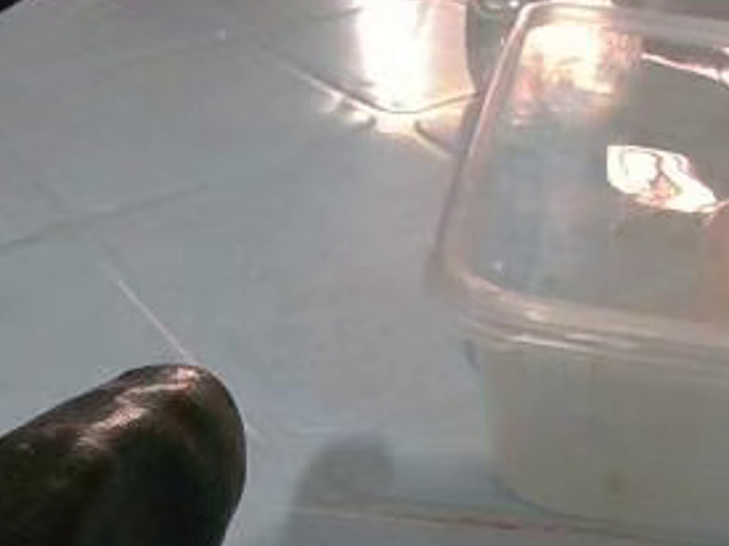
Which is closer to where the photo was taken from, point column 163, row 14 or point column 674, row 351? Answer: Point column 674, row 351, it seems.
depth from camera for point column 560, row 449
(in mm) A rough figure will do. Answer: 178 mm, roughly.
Tell me how far into the scene point column 709, row 404 sits, measured from the camera. (in mm) A rough figure will do. Answer: About 158 mm from the camera.
What's farther from the viewpoint: point column 473, row 17 or point column 528, row 542? Answer: Point column 473, row 17 is further away.
What's the distance between point column 709, row 404 and point column 88, row 512 in mm? A rough figure will do. Answer: ~111 mm
How far is point column 88, row 512 from me, looking through this camera in mm? A rough figure will do. Answer: That's 73 mm.
Distance, point column 560, row 449 to point column 674, row 351 in mm? A rough figure will do. Answer: 35 mm or so.
How long would a straight line from point column 473, row 17 to point column 163, row 14 be in mm? A rough figure will do. Answer: Somewhere around 129 mm.
